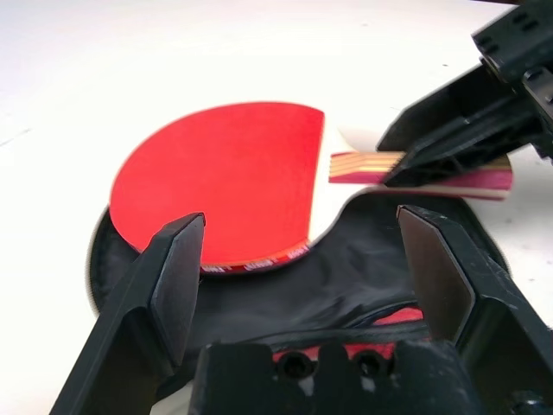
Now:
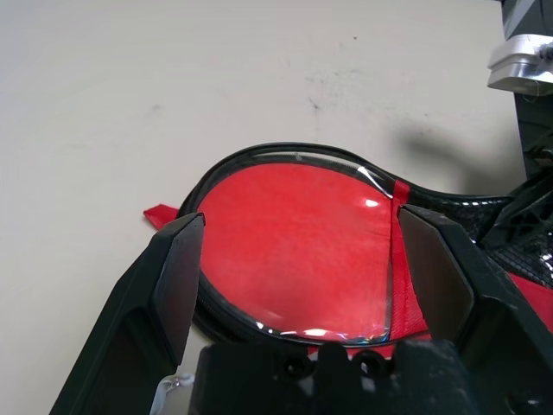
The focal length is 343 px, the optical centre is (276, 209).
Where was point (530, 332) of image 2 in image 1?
on the gripper
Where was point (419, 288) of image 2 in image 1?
on the gripper
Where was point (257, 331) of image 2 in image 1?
hidden
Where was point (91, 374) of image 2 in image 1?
on the gripper
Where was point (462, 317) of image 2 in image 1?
on the gripper
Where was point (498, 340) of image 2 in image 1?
on the gripper
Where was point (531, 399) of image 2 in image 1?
on the gripper
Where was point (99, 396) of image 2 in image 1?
on the gripper
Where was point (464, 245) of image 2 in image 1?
on the gripper
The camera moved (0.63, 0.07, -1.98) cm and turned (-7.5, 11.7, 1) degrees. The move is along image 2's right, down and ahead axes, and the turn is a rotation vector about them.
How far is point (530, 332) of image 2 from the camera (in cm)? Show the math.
In image 1: it moves with the camera, so can't triangulate
Estimated depth ≈ 6.4 cm
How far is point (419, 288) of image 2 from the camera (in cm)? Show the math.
In image 1: it moves with the camera, so can't triangulate
Estimated depth ≈ 10.5 cm
